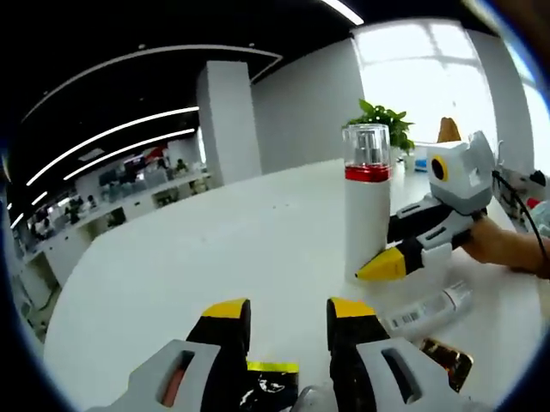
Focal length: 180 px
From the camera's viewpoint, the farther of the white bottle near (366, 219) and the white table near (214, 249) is the white table.
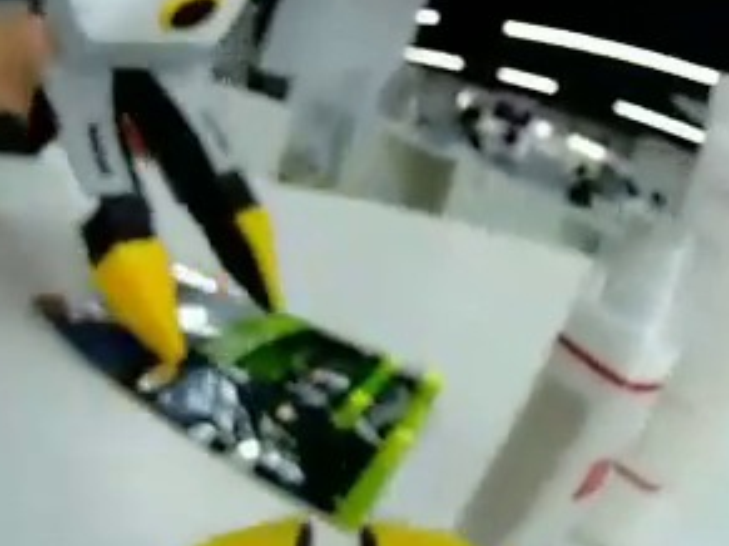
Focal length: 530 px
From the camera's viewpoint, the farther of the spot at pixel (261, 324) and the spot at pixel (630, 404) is the spot at pixel (261, 324).
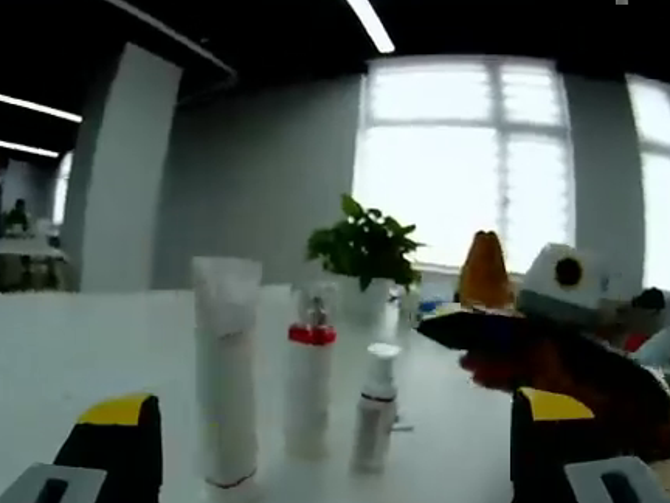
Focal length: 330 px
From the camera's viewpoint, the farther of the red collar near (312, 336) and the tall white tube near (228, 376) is the red collar.
